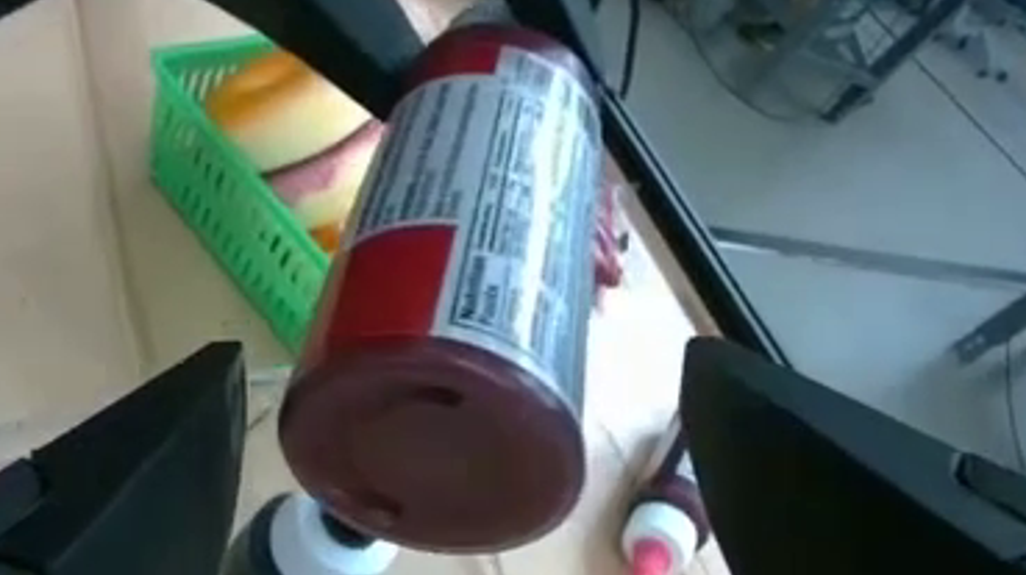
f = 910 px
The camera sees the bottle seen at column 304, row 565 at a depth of 20.2 cm.
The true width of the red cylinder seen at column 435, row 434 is 3.2 cm.
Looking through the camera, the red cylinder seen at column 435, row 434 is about 9.6 cm away.
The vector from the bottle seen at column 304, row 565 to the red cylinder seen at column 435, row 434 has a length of 12.0 cm.
